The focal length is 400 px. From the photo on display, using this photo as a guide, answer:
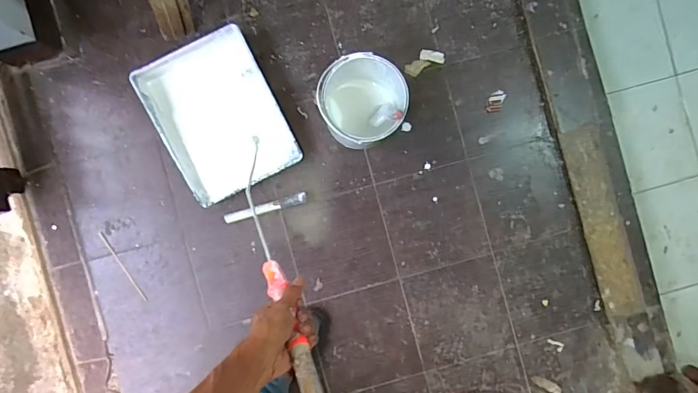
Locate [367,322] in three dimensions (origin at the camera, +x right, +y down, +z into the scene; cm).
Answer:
(4.6, 32.2, 103.2)

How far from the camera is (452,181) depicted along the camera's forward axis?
3.428 feet

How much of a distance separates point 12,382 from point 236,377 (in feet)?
3.528

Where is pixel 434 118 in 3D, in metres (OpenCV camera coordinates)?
(0.221, -0.202, 1.040)

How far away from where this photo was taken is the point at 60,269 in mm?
1023

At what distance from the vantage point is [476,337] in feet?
3.432

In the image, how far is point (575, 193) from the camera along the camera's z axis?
41.12 inches

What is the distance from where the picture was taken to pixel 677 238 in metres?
1.179

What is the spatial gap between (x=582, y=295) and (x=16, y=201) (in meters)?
1.486

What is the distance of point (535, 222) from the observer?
3.466 feet

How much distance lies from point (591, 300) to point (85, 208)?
132.2cm

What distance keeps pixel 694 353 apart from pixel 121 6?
1868 mm

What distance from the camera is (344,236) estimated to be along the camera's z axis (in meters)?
1.037

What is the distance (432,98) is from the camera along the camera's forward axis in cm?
103.7

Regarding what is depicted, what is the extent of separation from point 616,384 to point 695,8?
107.9cm

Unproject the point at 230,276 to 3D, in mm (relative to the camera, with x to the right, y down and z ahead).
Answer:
(-305, 206, 1041)

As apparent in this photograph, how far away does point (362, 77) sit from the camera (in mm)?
937

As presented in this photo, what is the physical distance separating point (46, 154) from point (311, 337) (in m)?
0.902
